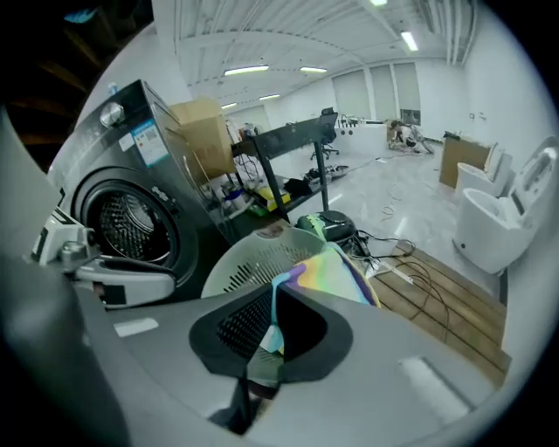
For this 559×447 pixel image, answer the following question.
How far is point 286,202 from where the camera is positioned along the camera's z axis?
93.3cm

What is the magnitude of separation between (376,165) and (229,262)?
2.398 meters

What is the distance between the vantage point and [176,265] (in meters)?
0.391

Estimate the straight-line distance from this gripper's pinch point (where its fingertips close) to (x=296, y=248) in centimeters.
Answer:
27.5

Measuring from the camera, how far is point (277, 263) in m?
0.430

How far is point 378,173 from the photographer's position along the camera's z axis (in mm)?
1553

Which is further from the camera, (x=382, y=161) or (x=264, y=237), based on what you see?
(x=382, y=161)

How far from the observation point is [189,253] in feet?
1.297

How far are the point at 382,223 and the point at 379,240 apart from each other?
199 mm

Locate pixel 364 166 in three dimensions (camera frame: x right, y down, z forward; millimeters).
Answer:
(1387, -834, 1831)

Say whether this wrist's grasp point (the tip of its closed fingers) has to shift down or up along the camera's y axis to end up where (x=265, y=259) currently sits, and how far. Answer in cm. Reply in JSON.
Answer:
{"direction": "down", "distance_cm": 8.4}

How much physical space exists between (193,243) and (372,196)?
1.560 meters

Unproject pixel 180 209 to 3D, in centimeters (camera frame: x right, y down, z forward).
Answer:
(-28.5, -2.5, 33.0)

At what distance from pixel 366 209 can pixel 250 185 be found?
1.101 metres

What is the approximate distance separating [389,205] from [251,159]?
1414 millimetres

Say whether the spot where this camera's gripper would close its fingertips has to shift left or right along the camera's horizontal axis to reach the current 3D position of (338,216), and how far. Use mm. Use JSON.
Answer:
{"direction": "right", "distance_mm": 402}

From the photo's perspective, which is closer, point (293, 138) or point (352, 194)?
point (293, 138)

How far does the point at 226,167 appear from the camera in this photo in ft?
3.008

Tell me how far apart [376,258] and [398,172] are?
1599 mm

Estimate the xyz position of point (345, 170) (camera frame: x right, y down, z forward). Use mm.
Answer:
(960, -681, 1723)

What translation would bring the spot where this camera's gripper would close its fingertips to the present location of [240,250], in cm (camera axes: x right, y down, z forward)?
(-10.3, 4.0, 26.0)

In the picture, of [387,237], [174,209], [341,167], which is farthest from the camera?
[341,167]

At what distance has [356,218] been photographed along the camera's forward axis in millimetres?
1061

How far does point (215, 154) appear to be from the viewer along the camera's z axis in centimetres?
82.8

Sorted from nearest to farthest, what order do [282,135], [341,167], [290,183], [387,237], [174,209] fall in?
[174,209] → [282,135] → [387,237] → [290,183] → [341,167]

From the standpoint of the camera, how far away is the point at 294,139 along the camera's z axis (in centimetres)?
68.6
